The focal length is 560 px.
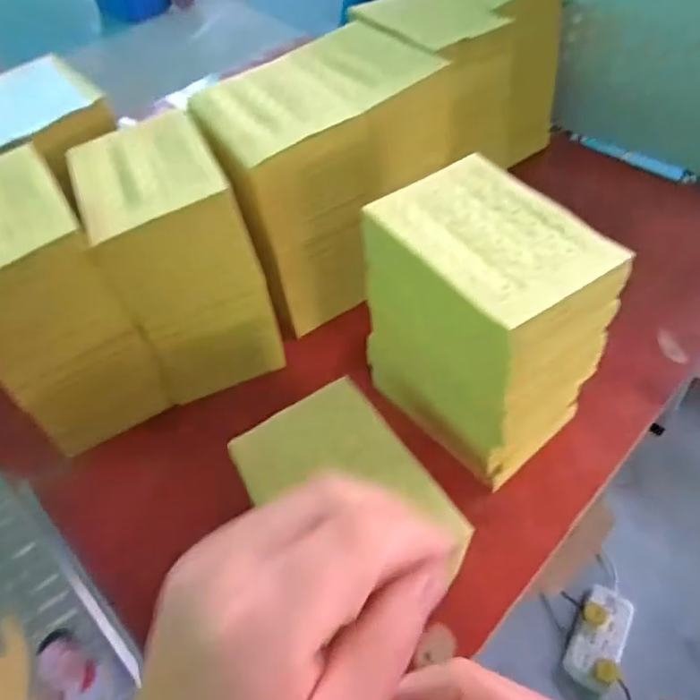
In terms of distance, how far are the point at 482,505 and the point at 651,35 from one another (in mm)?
673

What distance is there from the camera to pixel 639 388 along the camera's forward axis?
0.557 meters

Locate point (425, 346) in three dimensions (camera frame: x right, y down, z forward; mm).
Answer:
(62, -3, 457)

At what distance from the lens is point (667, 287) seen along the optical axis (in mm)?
649

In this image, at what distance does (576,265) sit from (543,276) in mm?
25

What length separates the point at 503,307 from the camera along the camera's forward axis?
363 millimetres

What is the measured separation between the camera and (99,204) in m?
0.467

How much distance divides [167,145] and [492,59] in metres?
0.372

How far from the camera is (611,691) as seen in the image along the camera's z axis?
1.159 m

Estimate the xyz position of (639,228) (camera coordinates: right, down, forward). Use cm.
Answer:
(37.0, -15.5, 71.8)

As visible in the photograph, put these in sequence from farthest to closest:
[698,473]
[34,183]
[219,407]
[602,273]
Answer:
[698,473]
[219,407]
[34,183]
[602,273]

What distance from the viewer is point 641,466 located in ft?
4.676

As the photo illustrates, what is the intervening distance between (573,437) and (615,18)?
60.1cm

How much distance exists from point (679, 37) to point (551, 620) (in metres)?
1.096

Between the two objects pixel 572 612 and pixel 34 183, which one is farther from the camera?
pixel 572 612

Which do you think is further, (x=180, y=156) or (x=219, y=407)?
(x=219, y=407)

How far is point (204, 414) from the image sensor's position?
1.889 ft

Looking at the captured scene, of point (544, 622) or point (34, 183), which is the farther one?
point (544, 622)

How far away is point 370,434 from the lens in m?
0.434

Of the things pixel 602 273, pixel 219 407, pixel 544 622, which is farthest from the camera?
pixel 544 622

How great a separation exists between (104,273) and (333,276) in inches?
9.46

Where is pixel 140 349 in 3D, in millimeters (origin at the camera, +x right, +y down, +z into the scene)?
(-191, 0, 514)

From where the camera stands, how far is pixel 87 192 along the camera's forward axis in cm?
47.8
